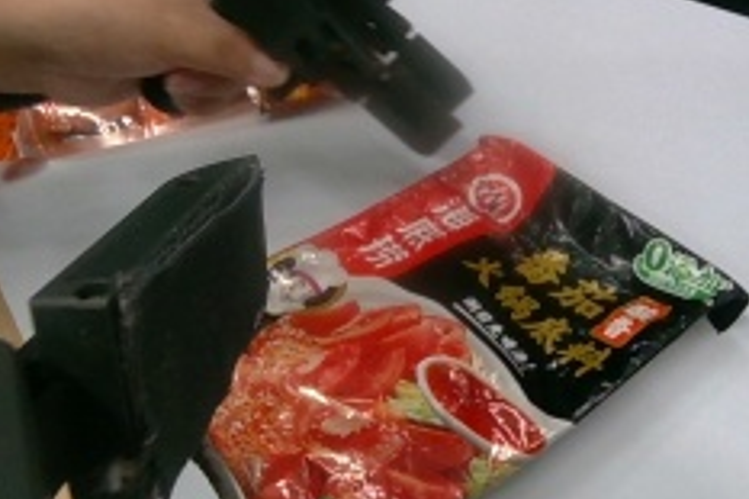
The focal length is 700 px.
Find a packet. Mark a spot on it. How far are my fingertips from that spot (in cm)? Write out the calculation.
Where the fingertips would meet: at (519, 207), depth ≈ 11.2 cm
Packet: at (487, 301), depth ≈ 28.9 cm
Forward = object depth - fingertip depth = 28.9 - 11.2 = 17.7 cm
Right of the fingertips ≈ 0.1 cm
Down from the fingertips ≈ 4.9 cm
Distance = sqrt(forward^2 + right^2 + down^2) = sqrt(17.7^2 + 0.1^2 + 4.9^2) = 18.4 cm
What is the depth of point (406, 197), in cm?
33.9
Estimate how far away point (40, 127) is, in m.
0.433
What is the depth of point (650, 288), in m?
0.286
